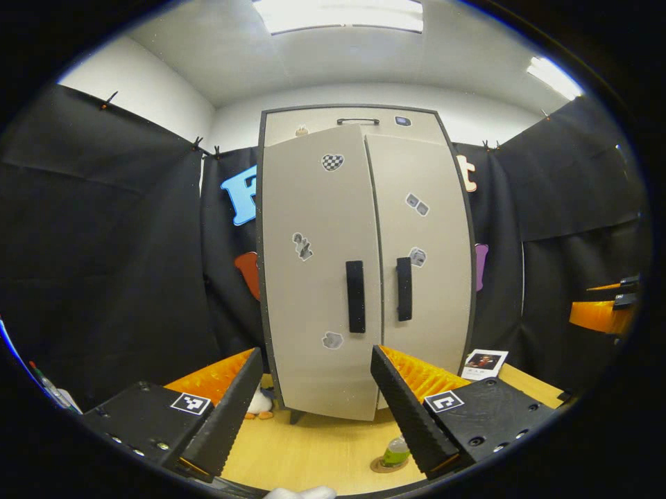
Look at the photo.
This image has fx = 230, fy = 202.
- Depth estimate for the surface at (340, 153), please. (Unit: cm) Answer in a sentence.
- The surface at (340, 153) appears at a camera distance of 43.7 cm.
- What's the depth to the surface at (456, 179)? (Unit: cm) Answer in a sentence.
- The surface at (456, 179) has a depth from the camera of 46.2 cm.
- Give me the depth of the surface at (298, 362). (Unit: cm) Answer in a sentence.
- Measured from the camera, the surface at (298, 362) is 43.4 cm away.
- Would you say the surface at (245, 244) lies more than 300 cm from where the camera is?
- Nope
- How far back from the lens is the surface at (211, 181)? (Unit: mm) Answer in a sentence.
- The depth of the surface at (211, 181) is 1108 mm.
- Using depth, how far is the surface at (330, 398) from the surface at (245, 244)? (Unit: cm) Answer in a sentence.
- The direct distance between the surface at (330, 398) and the surface at (245, 244) works out to 94.3 cm.
